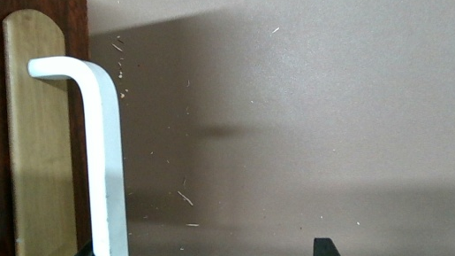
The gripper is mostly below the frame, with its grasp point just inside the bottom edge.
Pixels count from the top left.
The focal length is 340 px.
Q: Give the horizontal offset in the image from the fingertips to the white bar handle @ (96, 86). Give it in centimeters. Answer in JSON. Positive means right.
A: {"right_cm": -4.0}
